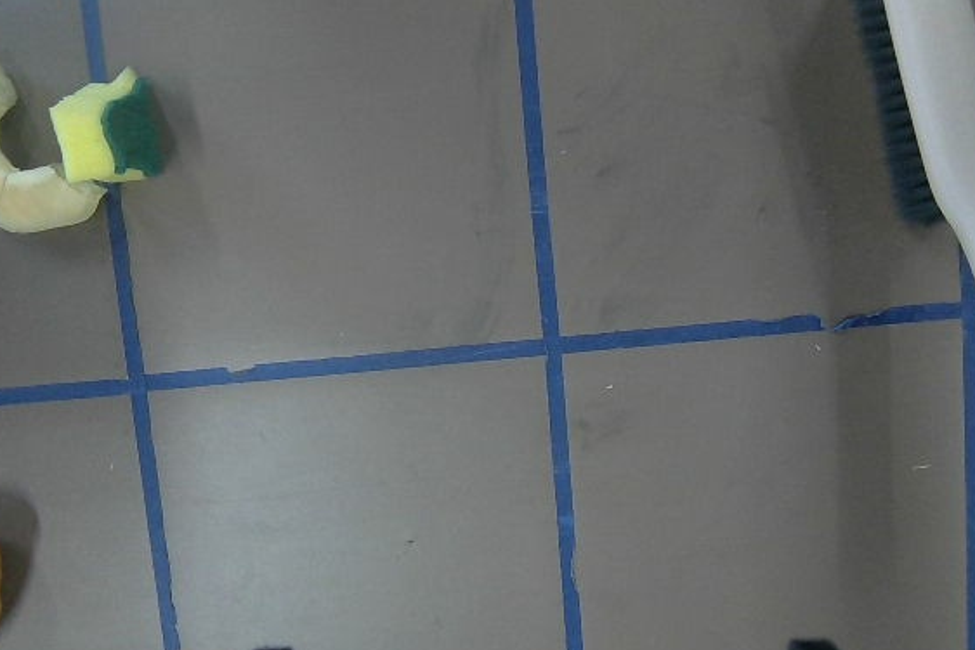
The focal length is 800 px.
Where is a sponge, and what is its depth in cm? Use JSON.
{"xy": [110, 123], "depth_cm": 40.8}
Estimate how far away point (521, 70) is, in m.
0.45
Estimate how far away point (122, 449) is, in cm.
47.9
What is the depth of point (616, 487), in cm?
47.4
